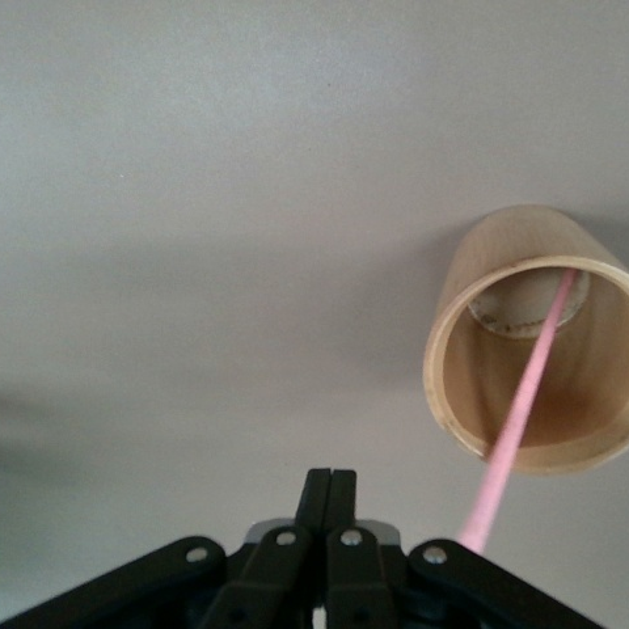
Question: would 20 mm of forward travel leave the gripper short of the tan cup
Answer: Yes

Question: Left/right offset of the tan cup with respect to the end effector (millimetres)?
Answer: Right: 108 mm

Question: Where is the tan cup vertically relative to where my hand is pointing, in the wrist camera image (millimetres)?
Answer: Up: 30 mm

